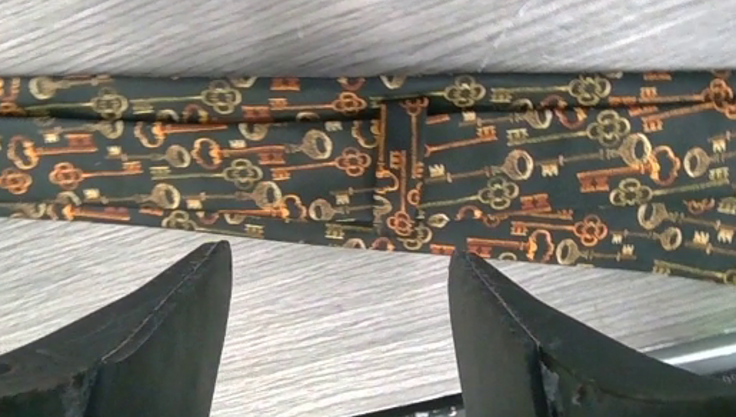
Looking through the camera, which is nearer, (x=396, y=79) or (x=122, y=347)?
(x=122, y=347)

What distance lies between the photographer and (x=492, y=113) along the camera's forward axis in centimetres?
19.8

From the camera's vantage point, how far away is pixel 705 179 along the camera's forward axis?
0.203m

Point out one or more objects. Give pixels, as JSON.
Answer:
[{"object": "flat tie", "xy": [339, 157]}]

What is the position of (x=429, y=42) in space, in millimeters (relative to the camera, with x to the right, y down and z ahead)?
(20, -54, 199)

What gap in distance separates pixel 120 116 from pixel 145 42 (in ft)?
0.086

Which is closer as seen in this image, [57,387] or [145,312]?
[57,387]

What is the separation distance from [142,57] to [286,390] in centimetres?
14.0

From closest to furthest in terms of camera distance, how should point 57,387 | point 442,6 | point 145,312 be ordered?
1. point 57,387
2. point 145,312
3. point 442,6

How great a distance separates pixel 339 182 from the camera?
0.205 metres

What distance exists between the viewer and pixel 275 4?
0.645 feet

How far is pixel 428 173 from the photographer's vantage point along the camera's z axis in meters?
0.201

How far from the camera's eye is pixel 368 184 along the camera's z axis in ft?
0.671

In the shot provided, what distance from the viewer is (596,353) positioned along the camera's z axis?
3.38 inches

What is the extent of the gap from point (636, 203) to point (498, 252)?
48 millimetres

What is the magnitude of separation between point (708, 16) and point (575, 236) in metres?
0.080

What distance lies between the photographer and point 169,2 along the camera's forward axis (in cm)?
19.8

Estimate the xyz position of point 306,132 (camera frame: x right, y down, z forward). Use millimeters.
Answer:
(-20, -25, 198)
